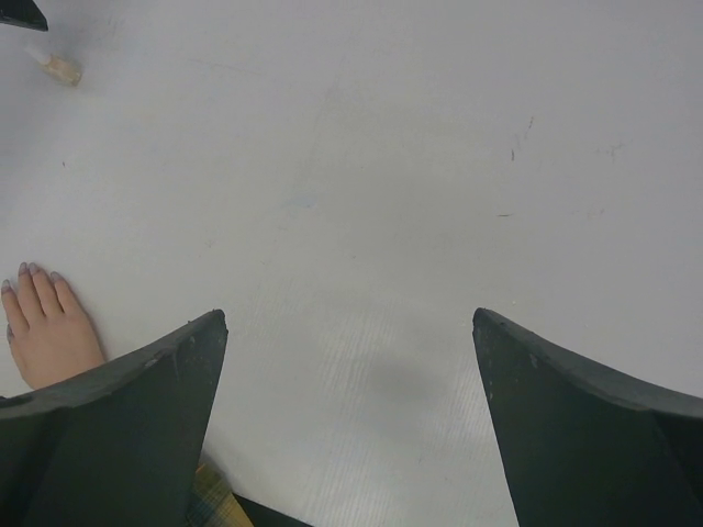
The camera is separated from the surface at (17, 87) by 558 mm.
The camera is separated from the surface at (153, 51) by 542 mm.
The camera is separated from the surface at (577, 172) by 438 mm.
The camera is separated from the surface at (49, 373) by 428 mm.
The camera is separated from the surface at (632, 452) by 64 mm.
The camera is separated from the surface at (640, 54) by 456 mm.
